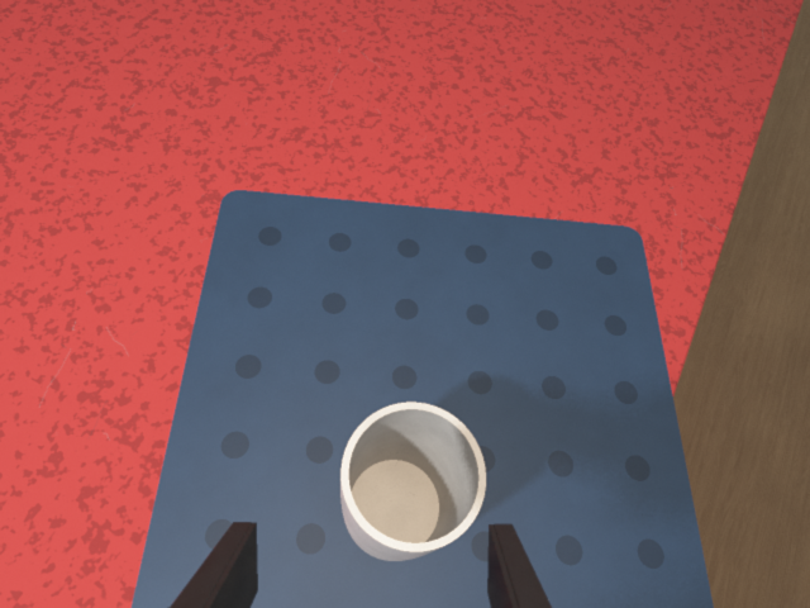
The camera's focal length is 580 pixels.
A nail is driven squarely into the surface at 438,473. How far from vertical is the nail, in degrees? 87
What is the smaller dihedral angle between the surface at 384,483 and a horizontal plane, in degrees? 0
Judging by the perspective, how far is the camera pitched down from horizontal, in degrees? 62
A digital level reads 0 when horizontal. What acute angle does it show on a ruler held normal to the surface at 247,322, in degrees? 90
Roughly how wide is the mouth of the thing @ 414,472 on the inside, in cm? 6.8
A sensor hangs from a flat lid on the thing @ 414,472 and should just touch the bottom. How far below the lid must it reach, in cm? 10.9
